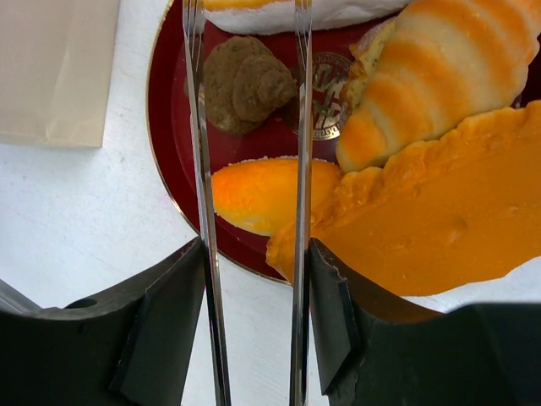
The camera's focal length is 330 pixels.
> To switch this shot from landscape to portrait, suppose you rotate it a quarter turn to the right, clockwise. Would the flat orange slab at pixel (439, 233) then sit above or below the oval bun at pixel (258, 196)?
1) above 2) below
2) below
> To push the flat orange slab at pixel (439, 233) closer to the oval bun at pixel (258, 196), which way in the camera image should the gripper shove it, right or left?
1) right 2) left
2) left
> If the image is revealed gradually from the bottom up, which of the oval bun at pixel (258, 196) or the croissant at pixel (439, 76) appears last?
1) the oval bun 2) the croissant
2) the croissant
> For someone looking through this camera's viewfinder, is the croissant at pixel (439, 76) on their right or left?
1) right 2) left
1) right
